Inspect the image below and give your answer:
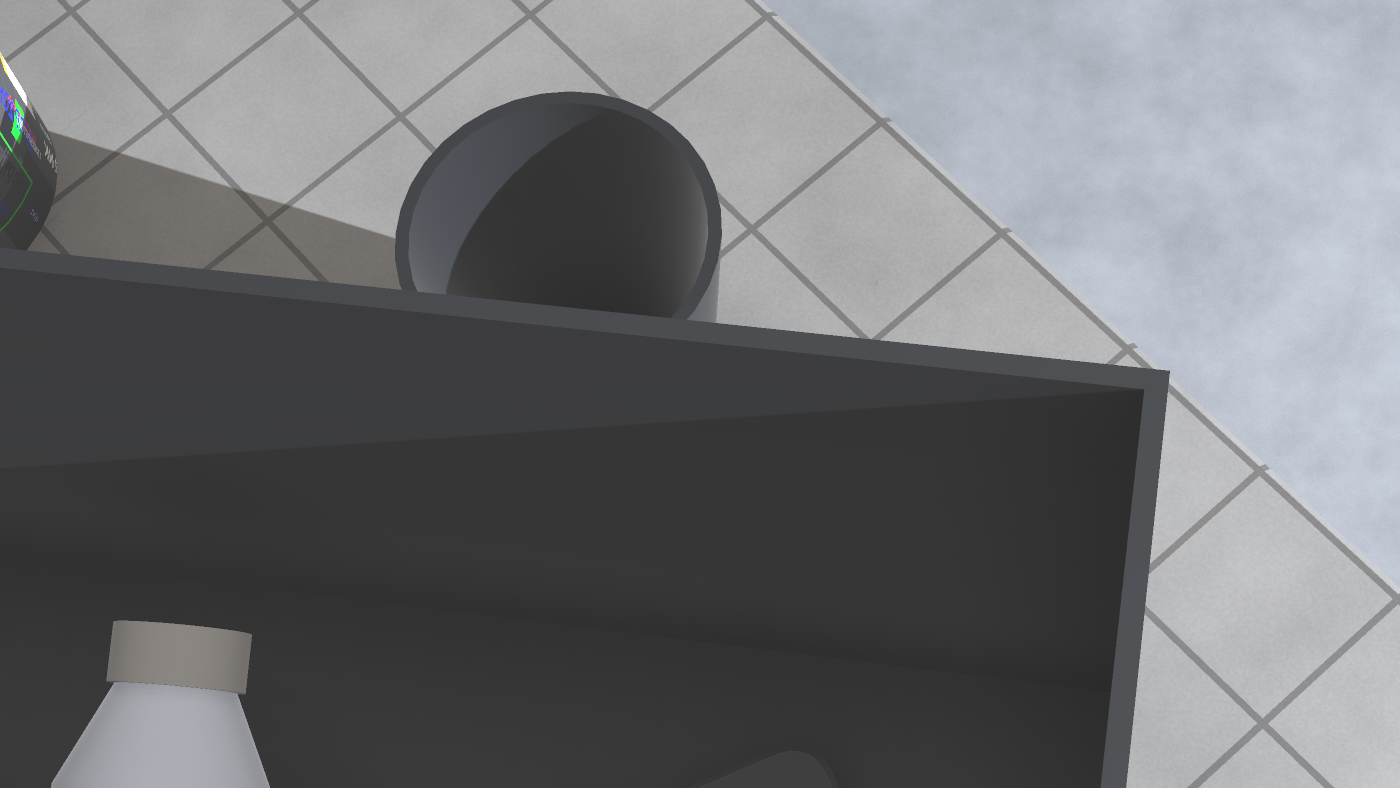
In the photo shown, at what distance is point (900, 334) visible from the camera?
689 mm

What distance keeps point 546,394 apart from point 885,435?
0.065m

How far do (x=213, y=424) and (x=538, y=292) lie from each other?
0.119 m

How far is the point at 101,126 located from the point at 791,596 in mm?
241

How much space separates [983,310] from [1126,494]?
159 millimetres

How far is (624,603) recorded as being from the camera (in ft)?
2.106

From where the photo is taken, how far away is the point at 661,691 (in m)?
0.654

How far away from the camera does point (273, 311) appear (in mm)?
522

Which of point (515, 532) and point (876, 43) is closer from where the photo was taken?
point (515, 532)

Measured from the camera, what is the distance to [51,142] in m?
0.726

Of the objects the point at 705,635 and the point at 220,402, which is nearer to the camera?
the point at 220,402

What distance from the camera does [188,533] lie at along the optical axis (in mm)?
647

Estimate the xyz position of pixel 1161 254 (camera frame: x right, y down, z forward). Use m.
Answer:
(0.277, -0.084, 1.688)

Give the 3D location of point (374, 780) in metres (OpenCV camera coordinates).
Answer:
(-0.075, 0.090, 0.651)

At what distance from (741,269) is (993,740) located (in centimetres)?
13.7

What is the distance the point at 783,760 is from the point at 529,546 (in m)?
0.077

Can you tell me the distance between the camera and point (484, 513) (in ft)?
1.978

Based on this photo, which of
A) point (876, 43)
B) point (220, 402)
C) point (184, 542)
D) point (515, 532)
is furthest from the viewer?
point (876, 43)

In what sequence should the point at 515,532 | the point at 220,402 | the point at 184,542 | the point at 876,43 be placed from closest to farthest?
the point at 220,402 < the point at 515,532 < the point at 184,542 < the point at 876,43

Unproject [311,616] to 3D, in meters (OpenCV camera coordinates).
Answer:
(-0.093, 0.053, 0.670)

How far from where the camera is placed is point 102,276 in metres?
0.522

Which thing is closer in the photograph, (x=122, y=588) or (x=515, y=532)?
(x=515, y=532)

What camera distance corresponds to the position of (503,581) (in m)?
0.642
